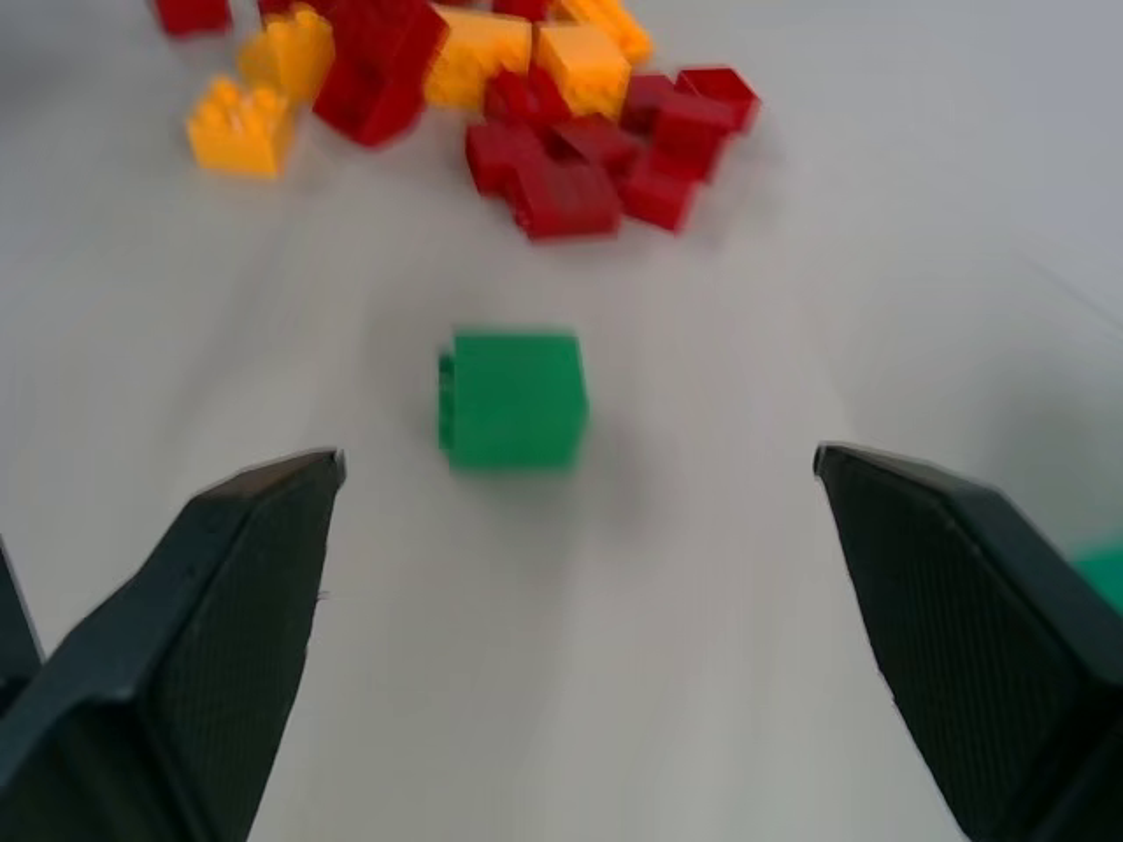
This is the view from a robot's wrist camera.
The physical width of the green block at x=513, y=404 comes out to 0.042 m.
The estimated depth of the green block at x=513, y=404 from the camera is 0.191 m.
